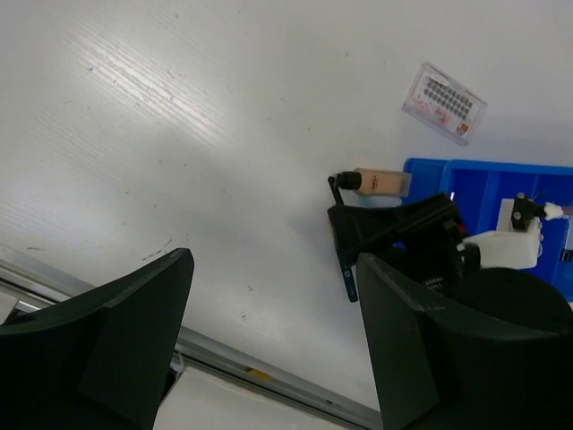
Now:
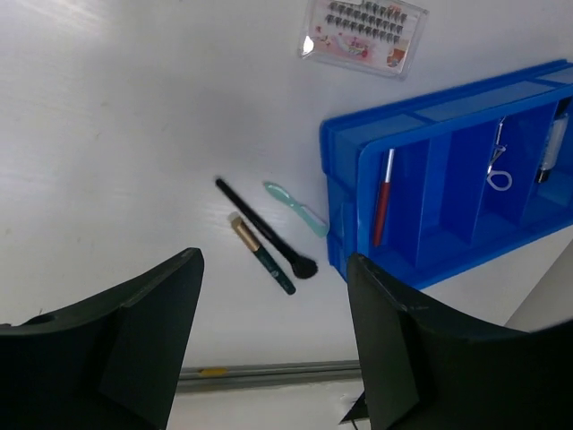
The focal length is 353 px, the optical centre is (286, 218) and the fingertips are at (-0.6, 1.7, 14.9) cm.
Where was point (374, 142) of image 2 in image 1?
[454, 161]
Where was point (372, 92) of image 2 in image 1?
[444, 150]
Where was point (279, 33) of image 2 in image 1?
[394, 91]
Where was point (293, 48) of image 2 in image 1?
[399, 103]
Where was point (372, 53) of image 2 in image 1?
[447, 121]
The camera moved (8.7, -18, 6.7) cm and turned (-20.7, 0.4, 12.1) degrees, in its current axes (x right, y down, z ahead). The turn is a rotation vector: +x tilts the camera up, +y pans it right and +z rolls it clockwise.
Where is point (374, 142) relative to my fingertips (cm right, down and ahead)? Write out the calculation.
Same point in image 1: (454, 161)
Lens distortion: small
With the camera's turn undone = (454, 161) rotated by (20.7, -0.4, -12.1) degrees = (445, -25)
Disparity in y = -25 - 142 = -167 px
Pixels from centre = -25 - 218 = -243 px
Depth = (focal length * move down - pixels from centre * move ahead) / disparity = (353 * (-18) - (-243) * 6.7) / (-167) = (-6354 - (-1628.1)) / (-167) = -4725.9 / (-167) = 28.3 cm
Right of the camera = (x - centre x) * depth / focal length = (374 - 286) * 28.3 / 353 = 7.1 cm
Down from the camera = (y - centre y) * depth / focal length = (142 - 218) * 28.3 / 353 = -6.1 cm
Offset = (right, down, depth) - fingertips = (7.1, -6.1, 28.3) - (-0.6, 1.7, 14.9) = (7.7, -7.8, 13.4) cm
Between the fingers? no
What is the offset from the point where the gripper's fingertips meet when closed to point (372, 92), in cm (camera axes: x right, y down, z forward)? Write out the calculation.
Same point in image 1: (444, 150)
Lens distortion: small
With the camera's turn undone = (444, 150) rotated by (20.7, -0.4, -12.1) degrees = (432, -38)
Disparity in y = -38 - 92 = -130 px
Pixels from centre = -38 - 218 = -256 px
Depth = (focal length * move down - pixels from centre * move ahead) / disparity = (353 * (-18) - (-256) * 6.7) / (-130) = (-6354 - (-1715.2)) / (-130) = -4638.8 / (-130) = 35.7 cm
Right of the camera = (x - centre x) * depth / focal length = (372 - 286) * 35.7 / 353 = 8.7 cm
Down from the camera = (y - centre y) * depth / focal length = (92 - 218) * 35.7 / 353 = -12.7 cm
Offset = (right, down, depth) - fingertips = (8.7, -12.7, 35.7) - (-0.6, 1.7, 14.9) = (9.3, -14.4, 20.8) cm
Between the fingers? no
